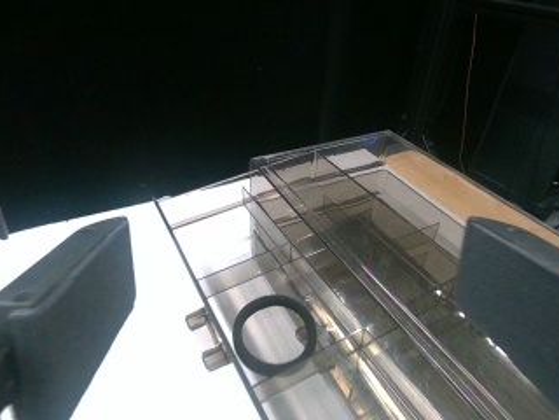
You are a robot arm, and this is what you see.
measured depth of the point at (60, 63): 72.3cm
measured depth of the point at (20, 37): 66.7cm
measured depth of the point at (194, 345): 27.9cm
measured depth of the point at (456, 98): 138.3cm
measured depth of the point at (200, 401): 24.6cm
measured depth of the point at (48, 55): 70.6cm
